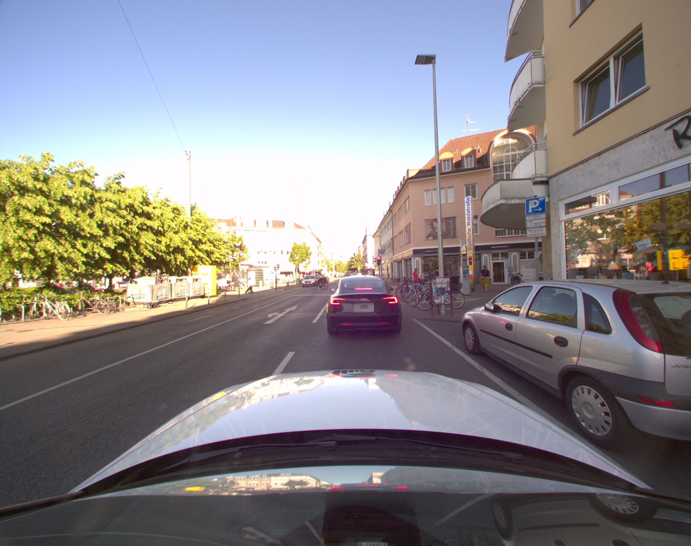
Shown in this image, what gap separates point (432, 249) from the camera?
2655cm

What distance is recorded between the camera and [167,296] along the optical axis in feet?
50.0

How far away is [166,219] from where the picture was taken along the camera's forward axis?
1616 centimetres

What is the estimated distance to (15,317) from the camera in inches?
390

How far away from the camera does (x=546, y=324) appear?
289cm

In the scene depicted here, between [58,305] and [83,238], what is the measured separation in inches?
134

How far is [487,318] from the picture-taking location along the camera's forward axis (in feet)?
13.6

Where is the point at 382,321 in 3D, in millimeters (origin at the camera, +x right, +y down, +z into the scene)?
(736, 1121, 5812)

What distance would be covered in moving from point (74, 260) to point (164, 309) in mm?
3953

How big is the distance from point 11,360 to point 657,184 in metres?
15.9

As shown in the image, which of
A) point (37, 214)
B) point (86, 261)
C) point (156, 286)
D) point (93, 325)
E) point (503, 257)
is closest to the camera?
point (93, 325)

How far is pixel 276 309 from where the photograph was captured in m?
11.5

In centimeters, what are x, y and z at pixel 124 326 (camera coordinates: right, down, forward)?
(-778, 188, 890)

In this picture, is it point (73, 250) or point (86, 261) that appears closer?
point (73, 250)

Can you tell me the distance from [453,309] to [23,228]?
1642cm

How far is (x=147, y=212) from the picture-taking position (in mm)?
15135

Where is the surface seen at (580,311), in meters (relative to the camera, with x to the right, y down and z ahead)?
(2.26, 0.39, 2.53)

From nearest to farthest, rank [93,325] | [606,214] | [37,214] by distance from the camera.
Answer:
[606,214] → [93,325] → [37,214]

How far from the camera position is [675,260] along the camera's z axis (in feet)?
17.7

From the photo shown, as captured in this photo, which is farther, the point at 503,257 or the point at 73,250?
the point at 503,257

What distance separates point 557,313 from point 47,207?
52.9 ft

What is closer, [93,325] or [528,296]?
[528,296]

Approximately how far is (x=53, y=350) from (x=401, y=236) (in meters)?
30.7
